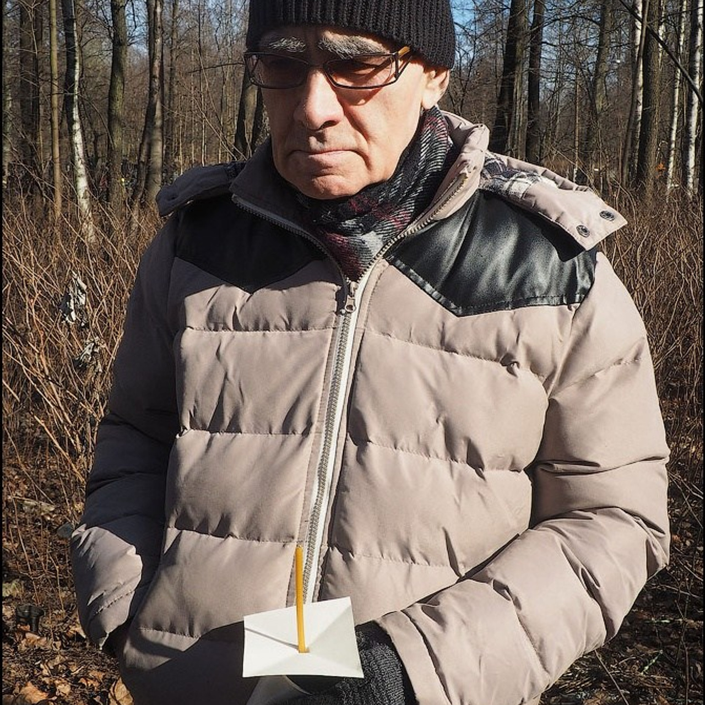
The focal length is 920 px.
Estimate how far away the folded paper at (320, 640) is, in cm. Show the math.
Opposite edges: (243, 637), (355, 637)
Physical span ≈ 9.8 cm
Apparent span = 355 - 243 = 112 px
Distance from the camera = focal length * physical span / apparent span = 920 * 9.8 / 112 = 80.5 cm
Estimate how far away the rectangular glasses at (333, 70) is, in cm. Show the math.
Opposite edges: (246, 70), (407, 64)
Physical span ≈ 14.6 cm
Apparent span = sqrt((407 - 246)^2 + (70 - 64)^2) = 161 px
Distance from the camera = focal length * physical span / apparent span = 920 * 14.6 / 161 = 83.4 cm
